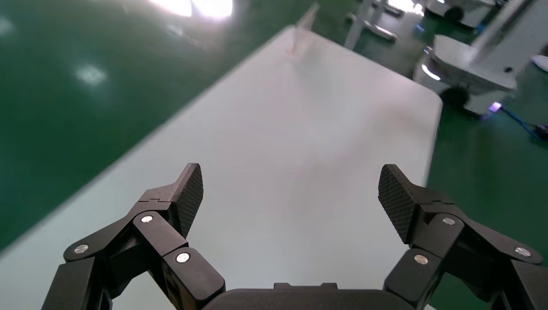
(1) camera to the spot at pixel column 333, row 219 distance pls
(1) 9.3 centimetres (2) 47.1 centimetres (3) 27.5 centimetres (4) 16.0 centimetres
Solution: 2
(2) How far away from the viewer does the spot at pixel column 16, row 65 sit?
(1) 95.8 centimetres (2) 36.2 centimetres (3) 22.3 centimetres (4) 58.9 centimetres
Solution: 4
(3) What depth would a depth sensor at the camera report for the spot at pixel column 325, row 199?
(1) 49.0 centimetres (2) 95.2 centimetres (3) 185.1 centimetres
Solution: 1
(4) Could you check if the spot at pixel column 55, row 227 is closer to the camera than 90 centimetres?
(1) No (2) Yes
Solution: 2
